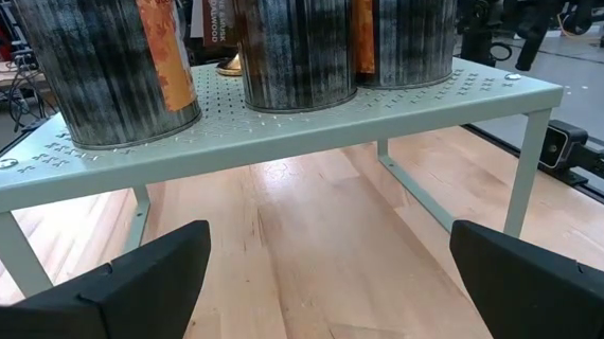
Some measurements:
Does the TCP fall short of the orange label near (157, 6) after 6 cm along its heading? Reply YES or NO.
YES
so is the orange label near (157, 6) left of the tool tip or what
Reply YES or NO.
YES
